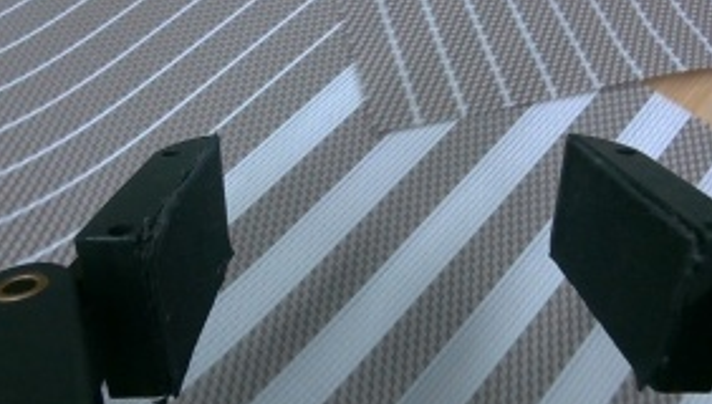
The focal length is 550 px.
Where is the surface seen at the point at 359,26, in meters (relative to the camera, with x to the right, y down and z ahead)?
(0.001, -0.053, 0.165)

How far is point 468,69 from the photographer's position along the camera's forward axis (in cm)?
15.9

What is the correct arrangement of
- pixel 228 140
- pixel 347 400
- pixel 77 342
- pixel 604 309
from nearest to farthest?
pixel 77 342 < pixel 604 309 < pixel 347 400 < pixel 228 140

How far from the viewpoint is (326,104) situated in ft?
0.503

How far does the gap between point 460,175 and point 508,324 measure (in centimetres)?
4.0

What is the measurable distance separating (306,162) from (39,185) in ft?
0.225

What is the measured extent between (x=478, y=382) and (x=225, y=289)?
6.2 cm

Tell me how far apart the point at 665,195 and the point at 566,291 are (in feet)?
0.191

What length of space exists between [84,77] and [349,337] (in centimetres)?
10.5

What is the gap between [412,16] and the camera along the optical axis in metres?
0.167

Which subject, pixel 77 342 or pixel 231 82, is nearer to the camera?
pixel 77 342

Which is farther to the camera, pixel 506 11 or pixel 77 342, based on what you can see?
pixel 506 11

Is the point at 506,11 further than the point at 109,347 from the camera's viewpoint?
Yes

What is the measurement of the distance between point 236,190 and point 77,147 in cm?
4.5

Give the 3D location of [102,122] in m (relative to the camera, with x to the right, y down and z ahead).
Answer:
(-0.069, -0.022, 0.149)

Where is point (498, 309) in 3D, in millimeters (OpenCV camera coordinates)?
(34, 26, 131)

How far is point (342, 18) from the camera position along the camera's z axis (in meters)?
0.166

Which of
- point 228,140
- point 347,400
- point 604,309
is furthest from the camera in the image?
point 228,140

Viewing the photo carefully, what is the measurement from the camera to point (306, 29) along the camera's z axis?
0.164 meters

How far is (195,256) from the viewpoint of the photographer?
8.9cm

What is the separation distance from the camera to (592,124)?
0.152m

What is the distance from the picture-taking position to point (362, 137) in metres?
0.149

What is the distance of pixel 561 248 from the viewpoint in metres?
0.104
